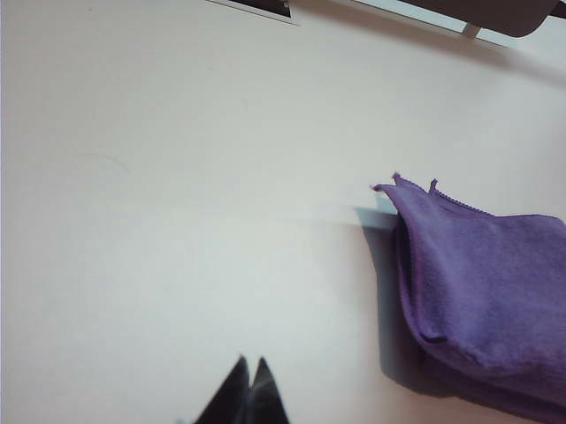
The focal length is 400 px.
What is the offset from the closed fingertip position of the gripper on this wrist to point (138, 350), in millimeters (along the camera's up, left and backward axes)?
(-23, 58, -83)

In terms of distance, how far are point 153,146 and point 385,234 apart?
168 millimetres

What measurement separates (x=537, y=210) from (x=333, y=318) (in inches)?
9.58

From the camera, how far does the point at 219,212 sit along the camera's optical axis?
24.6 centimetres

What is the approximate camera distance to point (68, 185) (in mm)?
228

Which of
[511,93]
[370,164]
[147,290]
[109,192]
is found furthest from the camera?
[511,93]

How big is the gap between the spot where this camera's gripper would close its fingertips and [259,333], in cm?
10.8

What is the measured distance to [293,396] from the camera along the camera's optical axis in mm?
184

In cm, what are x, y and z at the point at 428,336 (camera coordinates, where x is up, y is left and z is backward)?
(-5.9, -6.6, -19.2)

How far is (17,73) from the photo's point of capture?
0.279 metres

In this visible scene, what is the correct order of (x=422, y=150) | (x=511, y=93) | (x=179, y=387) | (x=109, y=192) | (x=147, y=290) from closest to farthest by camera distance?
(x=179, y=387)
(x=147, y=290)
(x=109, y=192)
(x=422, y=150)
(x=511, y=93)

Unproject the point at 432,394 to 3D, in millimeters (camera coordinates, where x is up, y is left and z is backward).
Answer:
(-92, -72, -205)

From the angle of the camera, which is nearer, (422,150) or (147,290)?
(147,290)

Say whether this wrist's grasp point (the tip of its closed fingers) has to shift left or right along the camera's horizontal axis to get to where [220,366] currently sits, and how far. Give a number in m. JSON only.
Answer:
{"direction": "left", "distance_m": 0.023}

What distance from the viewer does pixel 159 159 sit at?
26.2 centimetres

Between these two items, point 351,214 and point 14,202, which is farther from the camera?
point 351,214

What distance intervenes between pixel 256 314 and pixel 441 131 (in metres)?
0.294

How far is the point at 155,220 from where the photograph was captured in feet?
0.749

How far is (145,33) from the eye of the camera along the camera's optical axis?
36.8 cm

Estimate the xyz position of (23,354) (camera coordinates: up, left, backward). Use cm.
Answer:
(-5.8, 10.9, -16.4)

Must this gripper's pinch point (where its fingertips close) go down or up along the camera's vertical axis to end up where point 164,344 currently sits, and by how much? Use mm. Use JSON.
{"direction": "down", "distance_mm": 22}

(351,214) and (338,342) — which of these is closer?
(338,342)

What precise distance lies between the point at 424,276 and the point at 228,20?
35.9 centimetres

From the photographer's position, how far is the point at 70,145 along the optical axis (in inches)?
9.78

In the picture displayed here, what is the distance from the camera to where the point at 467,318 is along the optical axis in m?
0.209

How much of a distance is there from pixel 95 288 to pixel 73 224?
4.1 cm

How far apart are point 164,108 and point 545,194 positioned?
1.136 feet
